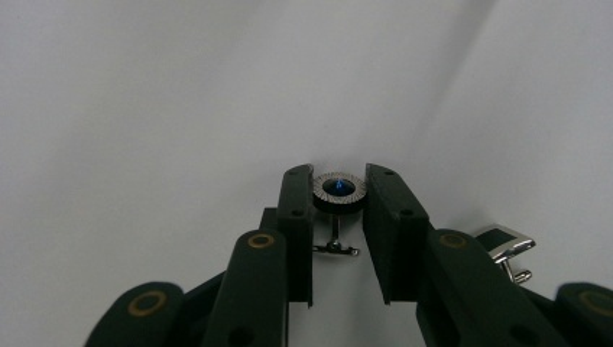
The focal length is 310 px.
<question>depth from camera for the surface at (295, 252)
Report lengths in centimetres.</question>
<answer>about 7.5 cm</answer>
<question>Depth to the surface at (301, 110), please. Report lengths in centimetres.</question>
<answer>about 11.6 cm</answer>
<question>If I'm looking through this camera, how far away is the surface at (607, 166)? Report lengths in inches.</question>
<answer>about 4.4 in</answer>
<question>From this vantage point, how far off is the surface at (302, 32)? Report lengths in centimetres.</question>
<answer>about 11.9 cm</answer>
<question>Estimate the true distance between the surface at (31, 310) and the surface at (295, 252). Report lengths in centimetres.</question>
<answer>about 11.1 cm</answer>
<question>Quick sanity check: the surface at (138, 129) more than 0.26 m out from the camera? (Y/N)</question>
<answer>N</answer>
